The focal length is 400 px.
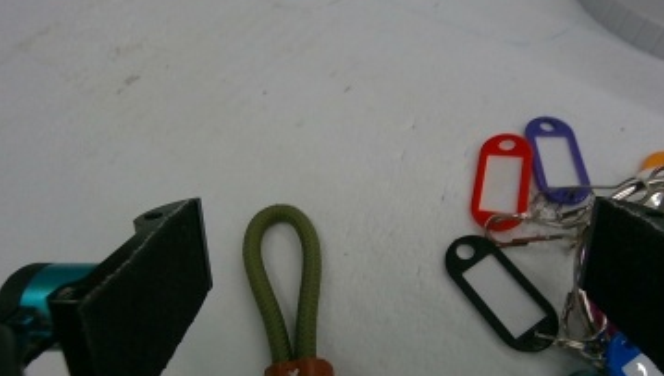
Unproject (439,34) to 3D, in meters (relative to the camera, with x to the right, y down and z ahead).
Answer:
(0.062, -0.088, 0.230)

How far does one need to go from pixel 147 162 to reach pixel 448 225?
14.7 cm

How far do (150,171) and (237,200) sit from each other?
5.0cm

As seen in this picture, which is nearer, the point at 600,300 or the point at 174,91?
the point at 600,300

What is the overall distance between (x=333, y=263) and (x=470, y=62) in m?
0.134

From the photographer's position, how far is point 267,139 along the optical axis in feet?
0.658

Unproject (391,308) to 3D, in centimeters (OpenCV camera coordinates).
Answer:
(2.2, 4.5, 14.7)

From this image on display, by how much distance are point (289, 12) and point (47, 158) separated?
0.527ft

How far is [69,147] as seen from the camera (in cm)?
21.6

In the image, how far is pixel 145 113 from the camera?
222 millimetres

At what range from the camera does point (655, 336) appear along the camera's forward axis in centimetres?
7.0

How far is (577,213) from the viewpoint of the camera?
5.89 inches

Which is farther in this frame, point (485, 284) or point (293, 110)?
point (293, 110)

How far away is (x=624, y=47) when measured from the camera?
8.14 inches

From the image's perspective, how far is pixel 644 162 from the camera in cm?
16.7

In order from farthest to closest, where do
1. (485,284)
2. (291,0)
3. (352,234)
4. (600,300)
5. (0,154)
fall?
(291,0) > (0,154) > (352,234) > (485,284) > (600,300)

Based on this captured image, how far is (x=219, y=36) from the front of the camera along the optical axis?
25.4 cm

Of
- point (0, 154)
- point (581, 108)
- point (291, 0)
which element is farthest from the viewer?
point (291, 0)

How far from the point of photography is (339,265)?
0.159m

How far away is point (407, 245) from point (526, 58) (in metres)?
0.128

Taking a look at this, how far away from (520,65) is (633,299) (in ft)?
0.538

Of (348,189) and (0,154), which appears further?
(0,154)

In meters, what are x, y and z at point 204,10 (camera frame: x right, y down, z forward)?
(-0.084, -0.117, 0.272)
